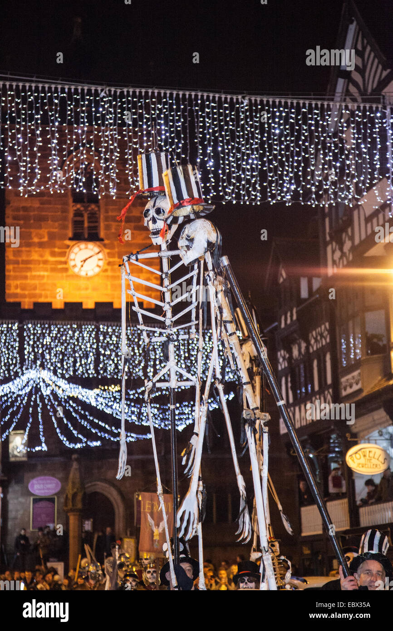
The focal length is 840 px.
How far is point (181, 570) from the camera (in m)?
6.50
